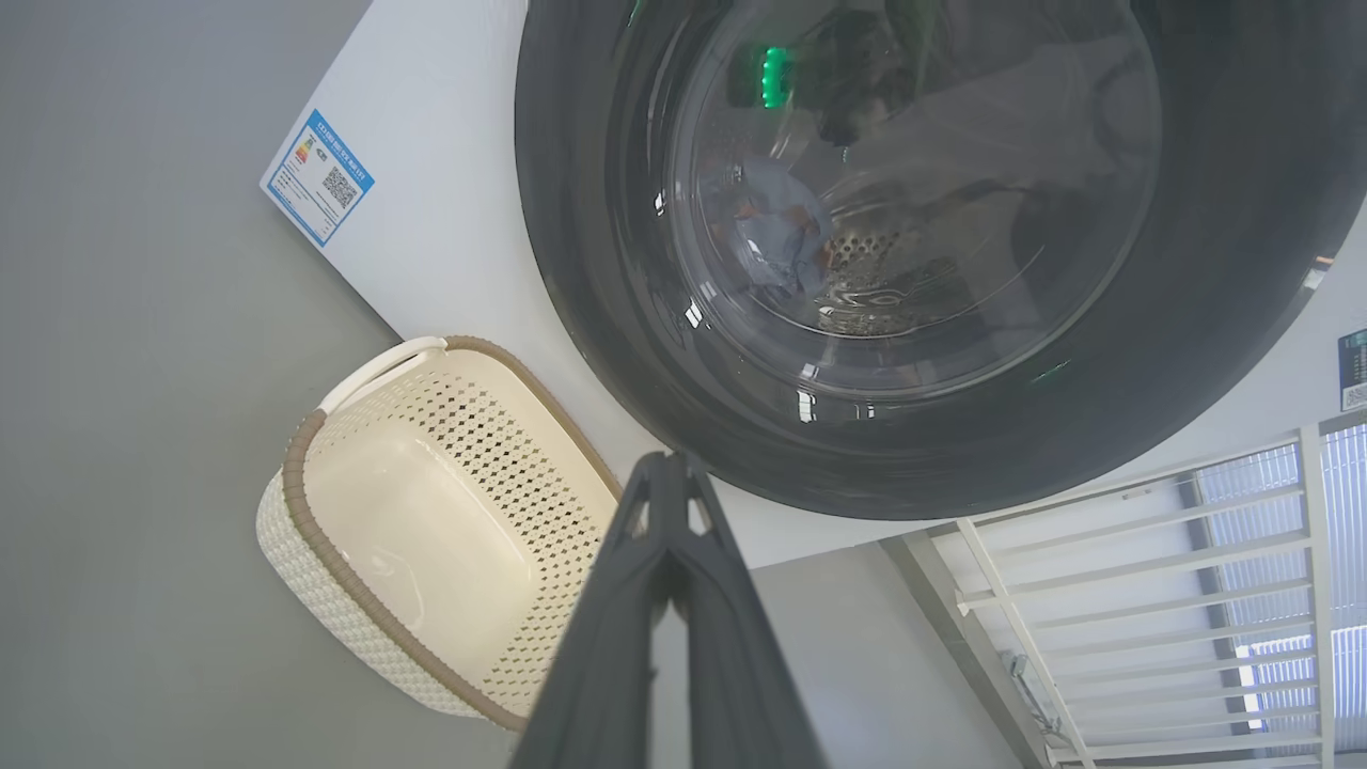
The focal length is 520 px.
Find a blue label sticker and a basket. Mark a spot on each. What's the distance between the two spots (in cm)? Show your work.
Blue label sticker: pixel (320, 183), depth ≈ 41.7 cm
Basket: pixel (439, 503), depth ≈ 48.5 cm
Gap in the image plane ≈ 28.9 cm
Depth gap = 48.5 - 41.7 = 6.8 cm
Distance = sqrt(gap in the image plane^2 + depth gap^2) = sqrt(28.9^2 + 6.8^2) = 29.7 cm
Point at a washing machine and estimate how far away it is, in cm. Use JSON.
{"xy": [1061, 247], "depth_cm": 30.3}
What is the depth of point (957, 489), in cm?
36.7
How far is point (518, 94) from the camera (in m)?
0.312
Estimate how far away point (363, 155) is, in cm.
39.3
